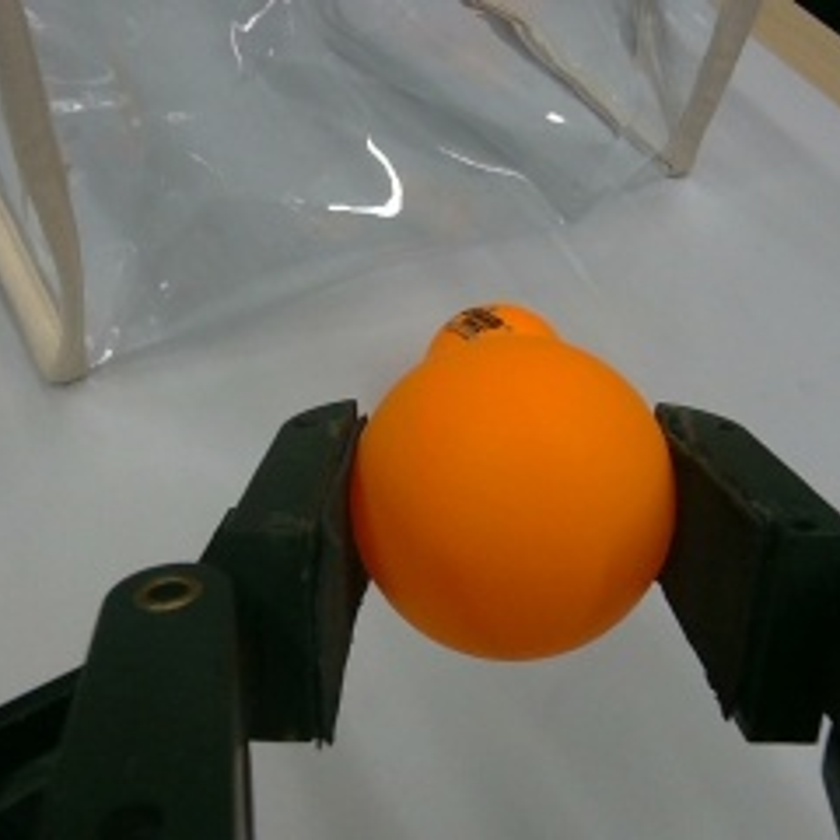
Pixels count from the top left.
After a horizontal flip of this frame, like a selfie preview, where would the bag at 204,152 appear: right or left?
Answer: right
Scanning this image left to right, as in English, would you reach the bag at 204,152 after or before the centre?
Answer: before
